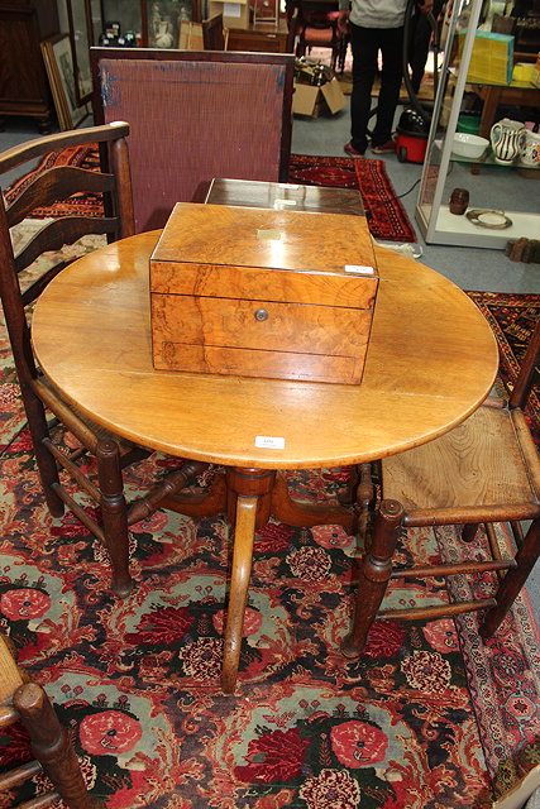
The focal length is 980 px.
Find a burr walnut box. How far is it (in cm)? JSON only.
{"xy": [262, 292], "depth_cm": 186.3}
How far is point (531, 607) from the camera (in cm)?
252.5
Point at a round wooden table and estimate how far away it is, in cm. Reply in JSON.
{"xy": [244, 410], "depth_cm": 187.9}
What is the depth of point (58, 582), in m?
2.478
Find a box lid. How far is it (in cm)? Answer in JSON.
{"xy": [264, 250], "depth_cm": 190.8}
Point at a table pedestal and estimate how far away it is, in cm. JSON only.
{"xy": [249, 517], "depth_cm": 225.3}
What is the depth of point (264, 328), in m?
1.901
